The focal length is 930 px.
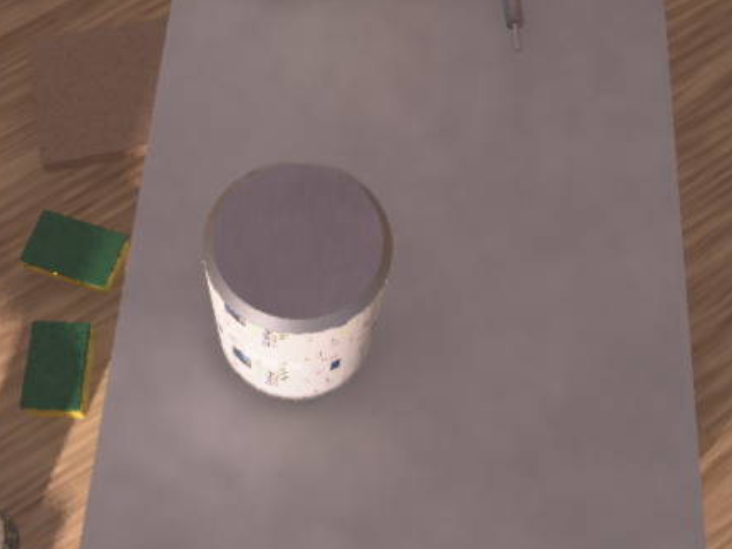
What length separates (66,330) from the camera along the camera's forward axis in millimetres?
933

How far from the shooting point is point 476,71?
525 millimetres

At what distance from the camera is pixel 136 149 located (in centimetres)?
103.8

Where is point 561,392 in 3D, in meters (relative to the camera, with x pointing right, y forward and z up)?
(0.093, 0.459, -0.057)

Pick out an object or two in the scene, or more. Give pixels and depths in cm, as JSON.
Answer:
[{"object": "sponge", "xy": [74, 251], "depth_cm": 97.7}, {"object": "plug", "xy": [513, 5], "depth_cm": 53.2}]

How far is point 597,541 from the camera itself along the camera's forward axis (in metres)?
0.43

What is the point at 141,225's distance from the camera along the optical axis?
1.558 ft

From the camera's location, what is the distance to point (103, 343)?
0.97 m

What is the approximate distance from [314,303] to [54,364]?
647 millimetres

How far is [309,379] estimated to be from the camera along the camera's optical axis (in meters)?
0.41

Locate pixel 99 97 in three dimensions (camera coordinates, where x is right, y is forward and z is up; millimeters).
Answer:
(-307, 1054, 204)

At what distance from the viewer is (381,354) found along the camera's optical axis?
1.505ft

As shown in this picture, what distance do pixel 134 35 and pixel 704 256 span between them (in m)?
0.70
